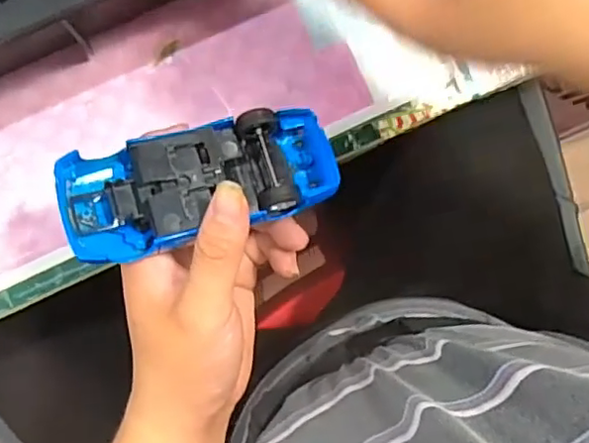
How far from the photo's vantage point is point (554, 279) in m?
0.50

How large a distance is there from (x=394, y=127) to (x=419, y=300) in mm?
136

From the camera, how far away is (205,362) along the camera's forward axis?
27.3 cm

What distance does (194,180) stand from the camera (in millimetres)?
278

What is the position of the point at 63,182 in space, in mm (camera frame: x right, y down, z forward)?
(-106, -18, 271)

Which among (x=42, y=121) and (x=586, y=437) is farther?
(x=42, y=121)

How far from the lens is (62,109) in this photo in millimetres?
376

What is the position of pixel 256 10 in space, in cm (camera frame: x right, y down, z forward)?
(-2.6, -14.4, 40.0)

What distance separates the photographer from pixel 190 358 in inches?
10.66

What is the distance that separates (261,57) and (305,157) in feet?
0.35

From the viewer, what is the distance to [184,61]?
1.280 feet

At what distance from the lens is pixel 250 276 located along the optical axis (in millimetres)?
334

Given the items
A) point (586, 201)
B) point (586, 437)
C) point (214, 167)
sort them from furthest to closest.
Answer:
point (586, 201), point (214, 167), point (586, 437)

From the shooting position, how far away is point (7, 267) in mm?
371

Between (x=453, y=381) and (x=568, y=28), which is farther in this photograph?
(x=453, y=381)

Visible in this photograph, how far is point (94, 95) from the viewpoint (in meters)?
0.38

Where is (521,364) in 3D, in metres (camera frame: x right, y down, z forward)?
(0.102, 0.064, 0.274)

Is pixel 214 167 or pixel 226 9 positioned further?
pixel 226 9

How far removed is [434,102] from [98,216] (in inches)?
9.28

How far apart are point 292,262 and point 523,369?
120 mm

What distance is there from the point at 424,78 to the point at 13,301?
1.001ft

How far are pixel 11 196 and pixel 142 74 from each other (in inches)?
4.51

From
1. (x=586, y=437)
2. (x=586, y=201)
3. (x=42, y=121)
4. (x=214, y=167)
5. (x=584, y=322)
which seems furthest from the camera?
(x=586, y=201)
